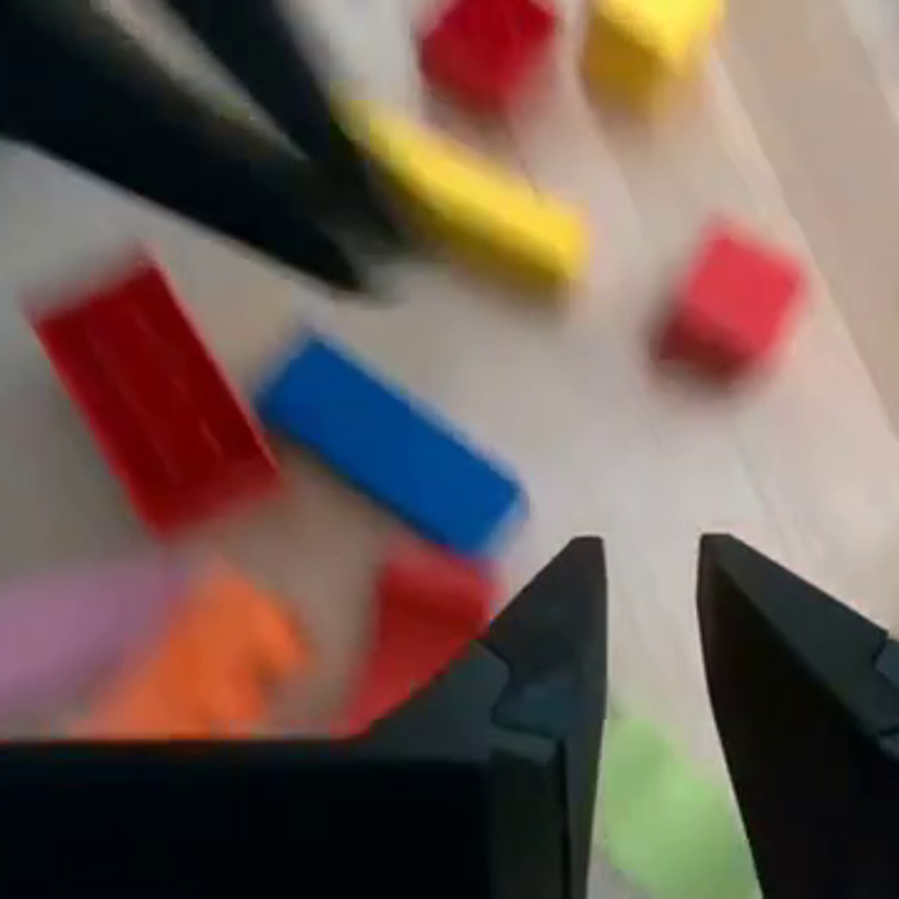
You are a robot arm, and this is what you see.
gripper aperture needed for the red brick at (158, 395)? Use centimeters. about 3.2 centimeters
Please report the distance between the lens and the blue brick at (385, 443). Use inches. about 8.0 inches
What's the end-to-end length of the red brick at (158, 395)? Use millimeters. about 65 millimeters
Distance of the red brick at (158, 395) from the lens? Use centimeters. about 19.2 centimeters
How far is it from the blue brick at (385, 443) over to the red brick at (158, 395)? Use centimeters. about 5.4 centimeters
